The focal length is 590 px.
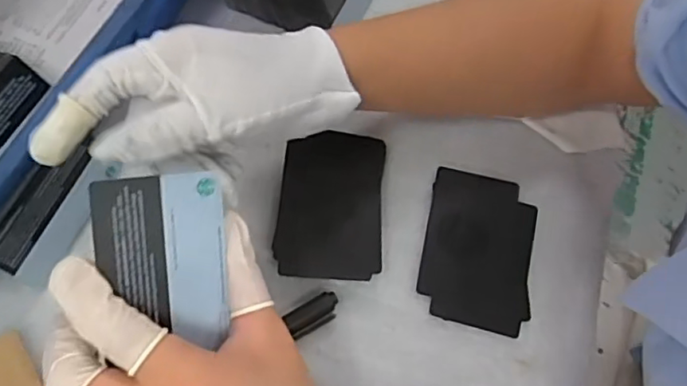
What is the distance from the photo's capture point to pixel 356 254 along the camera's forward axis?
34.2 cm

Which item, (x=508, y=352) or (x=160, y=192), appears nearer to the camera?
(x=160, y=192)

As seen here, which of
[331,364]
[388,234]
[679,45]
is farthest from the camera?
[388,234]

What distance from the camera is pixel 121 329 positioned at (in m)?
0.227

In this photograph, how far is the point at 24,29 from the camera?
0.404 meters

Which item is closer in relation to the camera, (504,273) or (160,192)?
(160,192)

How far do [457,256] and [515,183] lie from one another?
6.4 centimetres

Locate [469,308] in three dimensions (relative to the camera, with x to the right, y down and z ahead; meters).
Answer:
(0.074, 0.068, 0.348)

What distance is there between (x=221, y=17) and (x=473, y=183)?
0.211m

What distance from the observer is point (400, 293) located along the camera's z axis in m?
0.352

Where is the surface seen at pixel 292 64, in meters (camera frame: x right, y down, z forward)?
(-0.025, -0.062, 0.289)

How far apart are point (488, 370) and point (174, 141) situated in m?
0.213

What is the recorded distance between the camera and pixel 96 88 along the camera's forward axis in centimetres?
26.9

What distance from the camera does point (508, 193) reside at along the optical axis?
379mm

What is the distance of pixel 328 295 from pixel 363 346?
1.38 inches

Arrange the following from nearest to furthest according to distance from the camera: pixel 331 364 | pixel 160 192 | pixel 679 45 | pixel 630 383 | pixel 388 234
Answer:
1. pixel 160 192
2. pixel 679 45
3. pixel 331 364
4. pixel 388 234
5. pixel 630 383

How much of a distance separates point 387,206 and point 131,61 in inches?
6.95

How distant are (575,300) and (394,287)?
0.110 m

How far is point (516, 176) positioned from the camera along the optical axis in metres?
0.382

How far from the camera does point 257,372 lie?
247mm

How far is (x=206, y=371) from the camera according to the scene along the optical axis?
0.236m

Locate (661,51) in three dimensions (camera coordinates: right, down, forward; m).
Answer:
(0.160, -0.071, 0.299)
